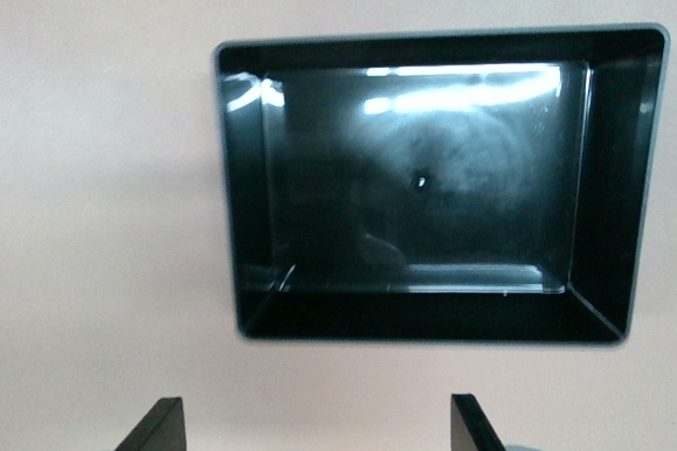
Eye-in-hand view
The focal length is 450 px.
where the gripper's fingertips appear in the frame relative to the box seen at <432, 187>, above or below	below
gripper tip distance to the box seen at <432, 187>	31.9 centimeters
